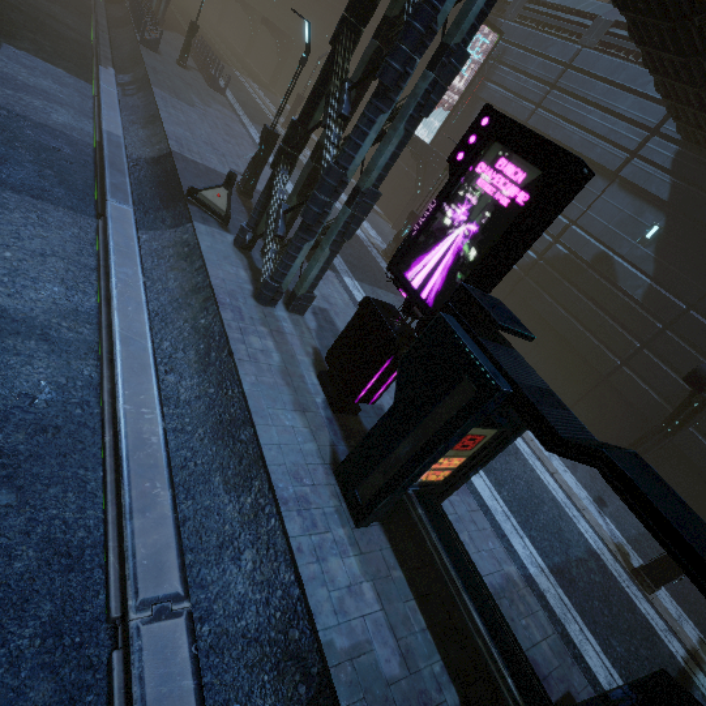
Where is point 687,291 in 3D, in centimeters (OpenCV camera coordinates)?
(1207, -219, 1510)

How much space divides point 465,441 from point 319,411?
10.7ft

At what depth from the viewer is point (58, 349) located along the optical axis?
7.53 m

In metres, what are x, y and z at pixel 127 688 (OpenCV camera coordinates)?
(-2.48, 3.69, 4.49)

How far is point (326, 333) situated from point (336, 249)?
227cm

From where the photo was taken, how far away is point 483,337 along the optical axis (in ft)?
20.3

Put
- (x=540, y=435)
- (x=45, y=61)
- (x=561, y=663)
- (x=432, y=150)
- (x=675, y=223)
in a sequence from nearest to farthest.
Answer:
(x=540, y=435) < (x=561, y=663) < (x=675, y=223) < (x=45, y=61) < (x=432, y=150)

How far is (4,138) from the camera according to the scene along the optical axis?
38.1 feet

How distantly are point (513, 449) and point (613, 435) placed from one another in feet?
21.0

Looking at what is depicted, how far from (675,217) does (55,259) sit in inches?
786

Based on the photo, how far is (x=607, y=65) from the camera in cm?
1855

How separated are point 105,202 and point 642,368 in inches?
721

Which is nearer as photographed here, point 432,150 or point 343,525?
point 343,525

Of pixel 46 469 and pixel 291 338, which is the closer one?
pixel 46 469

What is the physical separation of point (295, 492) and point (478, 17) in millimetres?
9043

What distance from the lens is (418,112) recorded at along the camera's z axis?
28.2 ft

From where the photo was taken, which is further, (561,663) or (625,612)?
(625,612)

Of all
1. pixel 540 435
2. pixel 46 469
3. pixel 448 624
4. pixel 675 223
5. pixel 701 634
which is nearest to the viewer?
pixel 540 435

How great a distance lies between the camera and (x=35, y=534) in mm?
5274

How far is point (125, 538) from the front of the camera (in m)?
5.14

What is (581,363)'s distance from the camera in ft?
57.0

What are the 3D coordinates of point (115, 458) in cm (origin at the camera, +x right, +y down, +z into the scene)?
(-364, 163, 637)

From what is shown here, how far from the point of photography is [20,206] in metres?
9.86
